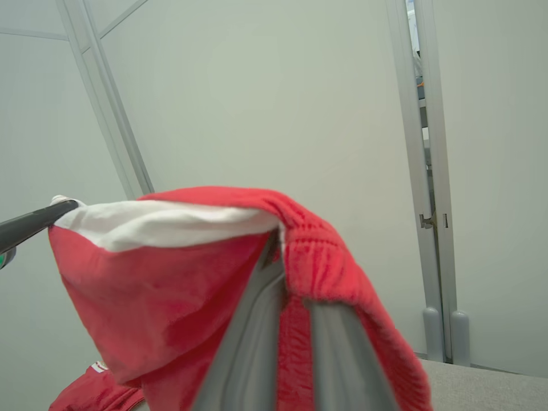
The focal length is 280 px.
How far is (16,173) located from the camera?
78.8 cm

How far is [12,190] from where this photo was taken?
0.79m

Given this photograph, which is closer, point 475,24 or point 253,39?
point 475,24

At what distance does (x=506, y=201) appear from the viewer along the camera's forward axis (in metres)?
0.56

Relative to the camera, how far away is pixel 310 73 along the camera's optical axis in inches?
27.56

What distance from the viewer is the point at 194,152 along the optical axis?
38.58 inches

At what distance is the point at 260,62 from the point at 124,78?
0.60 metres

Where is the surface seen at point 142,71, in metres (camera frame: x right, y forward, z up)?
(-0.462, 0.997, 0.473)

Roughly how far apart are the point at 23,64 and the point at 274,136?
2.477 feet

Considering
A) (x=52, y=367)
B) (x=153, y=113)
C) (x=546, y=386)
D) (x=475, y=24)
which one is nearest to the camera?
(x=546, y=386)

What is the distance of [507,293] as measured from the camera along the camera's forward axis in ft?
1.98

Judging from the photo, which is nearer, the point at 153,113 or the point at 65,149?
the point at 65,149

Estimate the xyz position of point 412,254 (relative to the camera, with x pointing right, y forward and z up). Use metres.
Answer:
(0.351, 0.700, -0.124)

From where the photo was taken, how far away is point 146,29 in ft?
3.07

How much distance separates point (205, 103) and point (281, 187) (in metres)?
0.37

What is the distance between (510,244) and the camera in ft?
1.88

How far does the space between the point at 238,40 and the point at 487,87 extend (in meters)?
0.61

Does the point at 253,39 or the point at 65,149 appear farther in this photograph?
the point at 65,149

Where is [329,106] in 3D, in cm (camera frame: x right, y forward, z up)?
(13.9, 70.0, 24.8)

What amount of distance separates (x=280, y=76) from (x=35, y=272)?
888 mm

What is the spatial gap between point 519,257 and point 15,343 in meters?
1.27

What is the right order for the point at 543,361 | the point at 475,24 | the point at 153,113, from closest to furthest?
the point at 475,24 < the point at 543,361 < the point at 153,113

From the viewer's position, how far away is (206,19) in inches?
31.94
